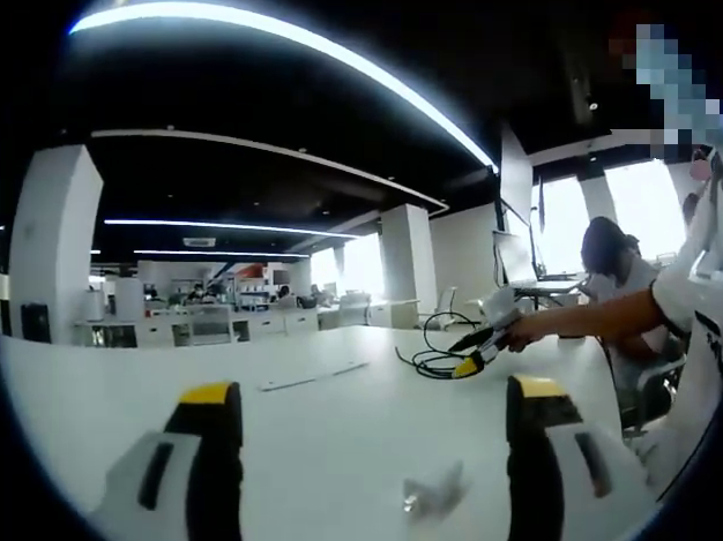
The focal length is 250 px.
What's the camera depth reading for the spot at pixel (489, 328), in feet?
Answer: 1.5
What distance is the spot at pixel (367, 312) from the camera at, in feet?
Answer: 9.8
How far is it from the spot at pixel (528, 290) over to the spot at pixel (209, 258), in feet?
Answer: 23.4
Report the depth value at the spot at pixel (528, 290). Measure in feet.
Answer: 2.4
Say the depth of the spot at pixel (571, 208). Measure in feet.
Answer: 10.6
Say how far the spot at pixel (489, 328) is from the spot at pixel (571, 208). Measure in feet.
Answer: 15.9
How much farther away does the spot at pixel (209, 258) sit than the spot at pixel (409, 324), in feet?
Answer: 6.8
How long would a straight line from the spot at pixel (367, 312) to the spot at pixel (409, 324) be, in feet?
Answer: 3.7
